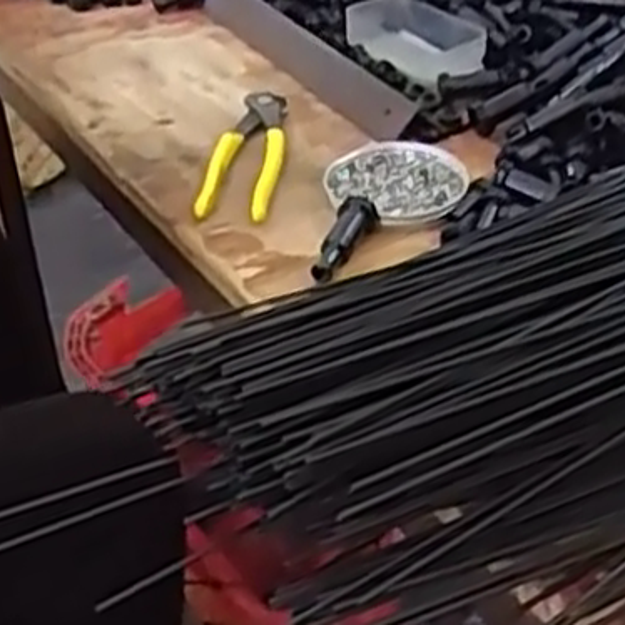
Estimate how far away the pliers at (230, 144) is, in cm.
77.2
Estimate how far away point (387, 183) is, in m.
0.717
